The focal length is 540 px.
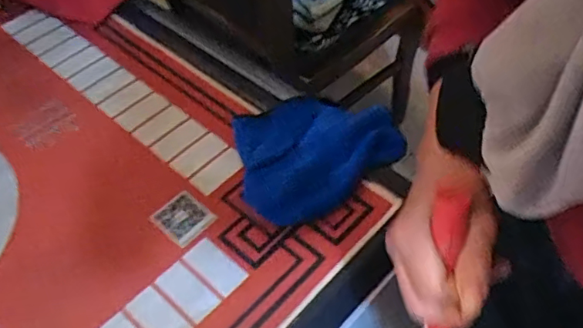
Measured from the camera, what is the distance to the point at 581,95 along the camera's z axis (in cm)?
26.8

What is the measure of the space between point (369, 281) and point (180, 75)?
0.38 metres

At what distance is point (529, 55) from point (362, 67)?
3.658 ft

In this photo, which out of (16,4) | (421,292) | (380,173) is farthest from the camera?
(16,4)

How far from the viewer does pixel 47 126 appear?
2.246 ft

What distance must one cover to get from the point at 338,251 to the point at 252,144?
0.16 meters

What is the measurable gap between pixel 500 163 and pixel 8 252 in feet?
1.68

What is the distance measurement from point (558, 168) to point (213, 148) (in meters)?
0.42

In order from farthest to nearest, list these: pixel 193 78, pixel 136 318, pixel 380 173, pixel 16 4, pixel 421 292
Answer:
pixel 16 4 > pixel 193 78 > pixel 380 173 > pixel 136 318 > pixel 421 292

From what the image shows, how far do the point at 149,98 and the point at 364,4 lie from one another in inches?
27.31

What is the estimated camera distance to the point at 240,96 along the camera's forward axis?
0.69m

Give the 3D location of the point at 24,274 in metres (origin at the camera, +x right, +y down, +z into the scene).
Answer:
(-0.282, 0.117, 0.571)

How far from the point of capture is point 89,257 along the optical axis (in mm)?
578

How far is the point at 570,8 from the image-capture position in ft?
0.88

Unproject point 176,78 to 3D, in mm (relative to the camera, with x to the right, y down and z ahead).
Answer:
(-153, -115, 722)

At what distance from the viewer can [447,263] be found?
36.6 centimetres

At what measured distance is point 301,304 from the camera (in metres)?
0.52

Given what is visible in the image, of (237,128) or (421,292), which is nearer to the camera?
(421,292)

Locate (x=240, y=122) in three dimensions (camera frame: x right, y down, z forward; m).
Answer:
(-0.060, -0.048, 0.635)

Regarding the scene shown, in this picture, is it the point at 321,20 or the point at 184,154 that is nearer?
the point at 184,154

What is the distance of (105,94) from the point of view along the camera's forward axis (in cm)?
72.0

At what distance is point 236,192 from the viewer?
0.60m

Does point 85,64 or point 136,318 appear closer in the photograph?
point 136,318
